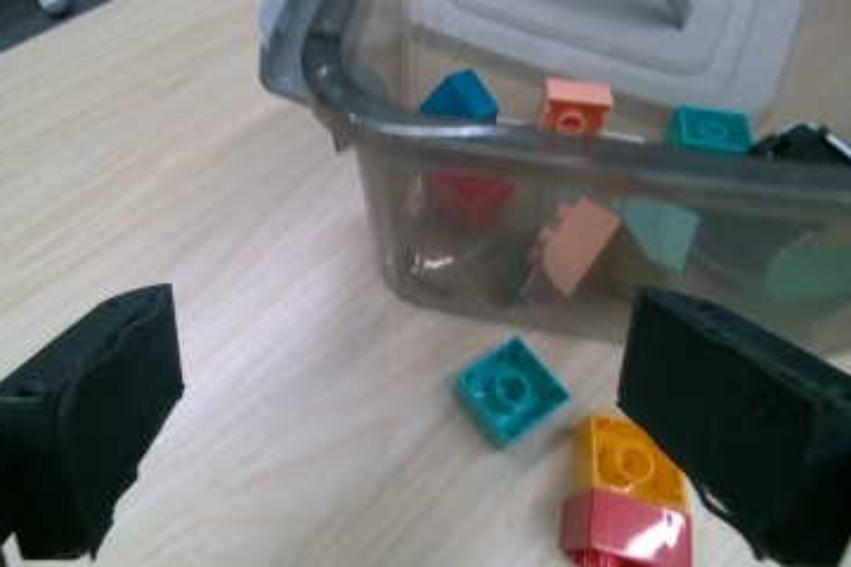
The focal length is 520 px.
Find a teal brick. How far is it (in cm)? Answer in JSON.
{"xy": [511, 390], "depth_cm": 21.0}
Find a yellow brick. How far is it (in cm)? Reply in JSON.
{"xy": [627, 459], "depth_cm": 19.3}
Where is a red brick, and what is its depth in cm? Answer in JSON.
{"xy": [627, 530], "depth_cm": 16.9}
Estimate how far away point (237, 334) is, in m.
0.24
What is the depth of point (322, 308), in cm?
24.7
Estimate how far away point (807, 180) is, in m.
0.11
